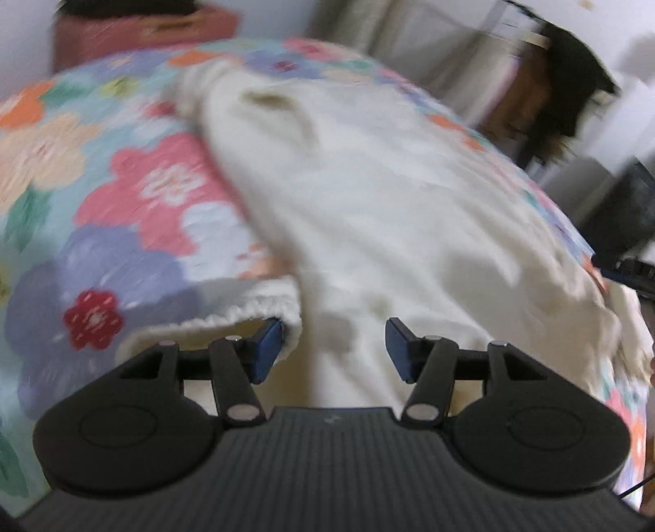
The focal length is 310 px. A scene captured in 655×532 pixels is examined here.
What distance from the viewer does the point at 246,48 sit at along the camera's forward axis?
0.556m

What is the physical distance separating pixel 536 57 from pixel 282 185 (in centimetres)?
114.1

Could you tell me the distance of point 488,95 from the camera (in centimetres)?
84.0

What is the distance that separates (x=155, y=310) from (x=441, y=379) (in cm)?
16.9

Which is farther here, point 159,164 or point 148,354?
point 159,164

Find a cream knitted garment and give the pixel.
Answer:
[369, 197]

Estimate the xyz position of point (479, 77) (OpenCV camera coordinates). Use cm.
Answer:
(54.0, -69.2, 85.8)

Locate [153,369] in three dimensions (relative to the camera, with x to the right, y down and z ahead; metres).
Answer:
(-0.057, 0.032, 0.083)

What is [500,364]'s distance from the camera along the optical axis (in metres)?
0.081

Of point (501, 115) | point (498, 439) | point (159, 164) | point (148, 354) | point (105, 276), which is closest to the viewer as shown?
point (498, 439)

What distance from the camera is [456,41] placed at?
3.457 ft

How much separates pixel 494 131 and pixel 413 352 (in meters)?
1.169

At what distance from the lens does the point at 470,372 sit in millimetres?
94

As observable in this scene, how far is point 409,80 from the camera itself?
4.201ft

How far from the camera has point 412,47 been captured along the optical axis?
1172mm

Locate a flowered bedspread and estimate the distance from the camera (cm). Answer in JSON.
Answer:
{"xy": [123, 184], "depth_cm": 21.2}

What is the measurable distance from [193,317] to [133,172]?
6.09 inches

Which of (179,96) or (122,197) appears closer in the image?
(122,197)

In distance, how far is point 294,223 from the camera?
24.5 centimetres
